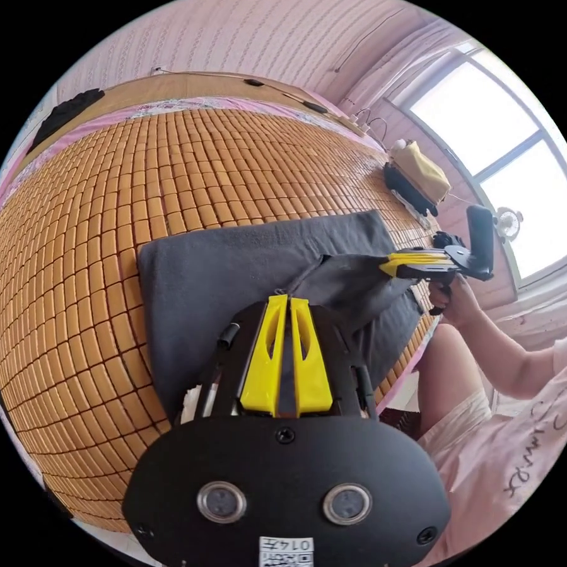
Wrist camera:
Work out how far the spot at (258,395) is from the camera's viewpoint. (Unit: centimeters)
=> 6.0
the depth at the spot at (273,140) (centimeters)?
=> 33.8
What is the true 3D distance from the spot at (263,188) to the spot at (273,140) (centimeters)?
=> 19.5
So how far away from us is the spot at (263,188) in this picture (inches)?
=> 10.3
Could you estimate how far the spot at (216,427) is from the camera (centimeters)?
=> 4.3
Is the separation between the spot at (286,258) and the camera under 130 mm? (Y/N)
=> N
